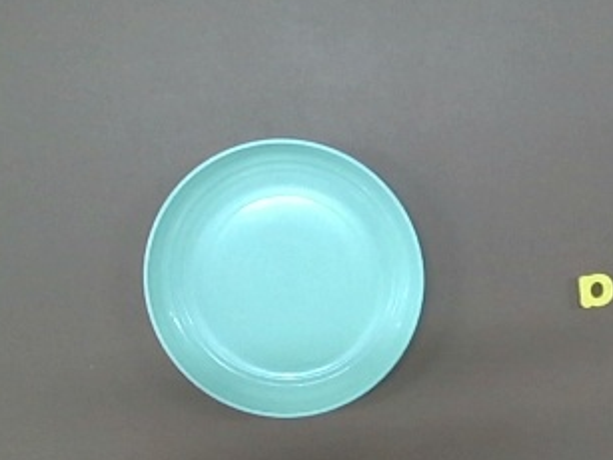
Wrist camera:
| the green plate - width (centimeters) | 19.7 |
